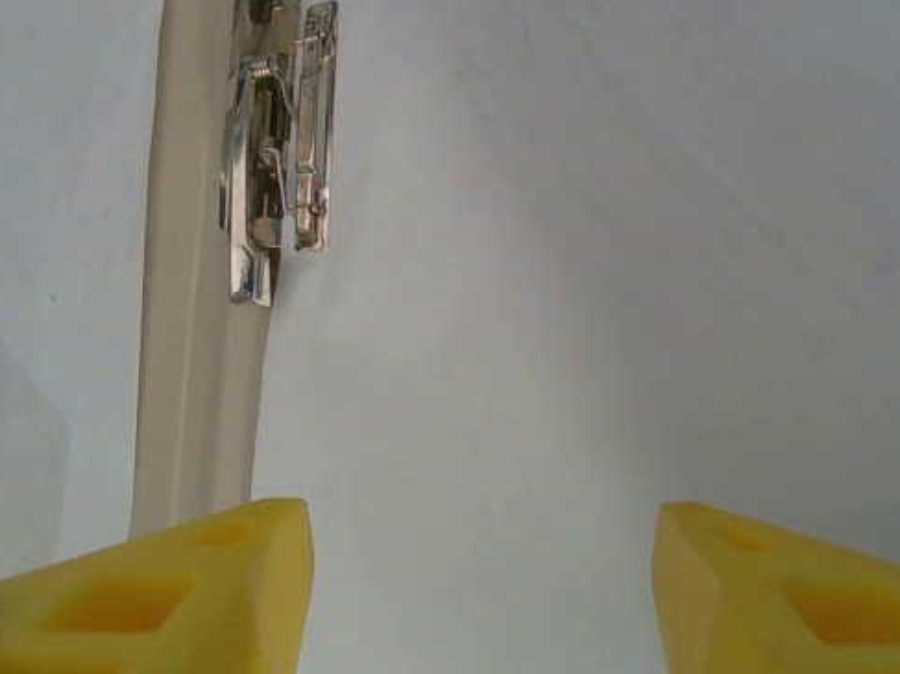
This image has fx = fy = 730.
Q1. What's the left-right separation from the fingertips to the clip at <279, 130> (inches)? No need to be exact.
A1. left 2 in

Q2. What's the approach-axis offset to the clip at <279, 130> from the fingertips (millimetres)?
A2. 134 mm

